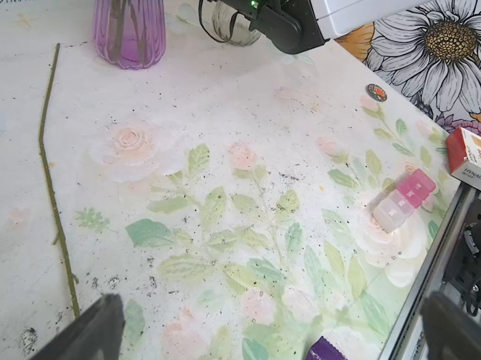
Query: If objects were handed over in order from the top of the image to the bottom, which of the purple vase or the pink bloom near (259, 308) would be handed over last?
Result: The pink bloom
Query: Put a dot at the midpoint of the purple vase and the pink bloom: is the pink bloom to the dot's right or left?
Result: Right
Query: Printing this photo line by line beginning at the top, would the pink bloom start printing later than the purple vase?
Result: Yes
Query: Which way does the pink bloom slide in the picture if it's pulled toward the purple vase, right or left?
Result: Left
